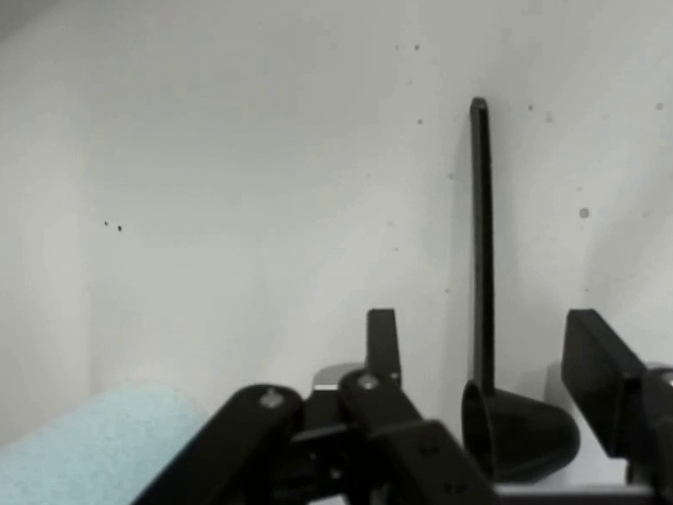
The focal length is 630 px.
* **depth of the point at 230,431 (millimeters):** 108
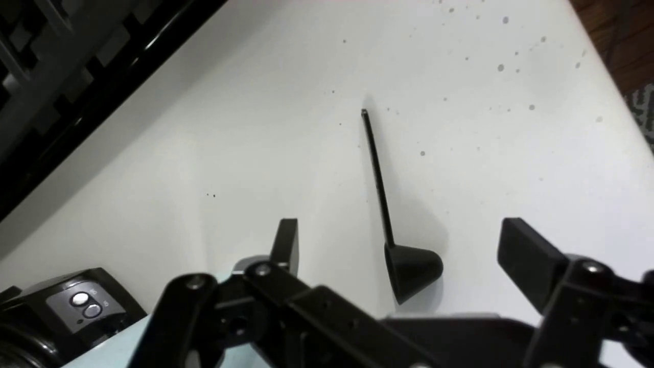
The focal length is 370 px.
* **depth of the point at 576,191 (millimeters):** 192
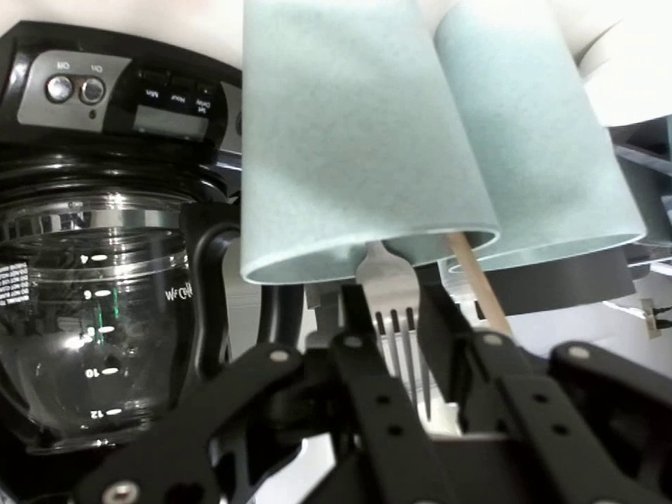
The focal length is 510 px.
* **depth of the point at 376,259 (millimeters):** 185
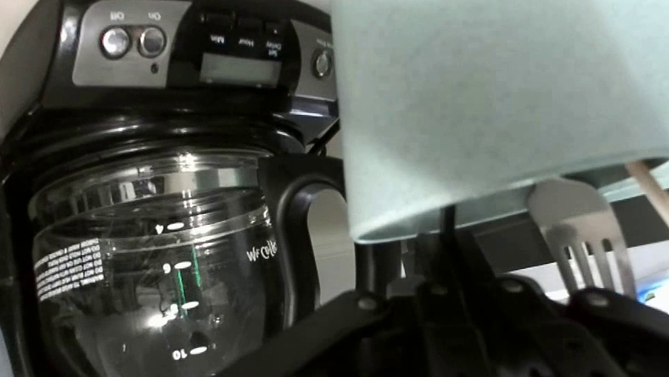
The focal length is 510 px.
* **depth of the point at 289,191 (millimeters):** 253
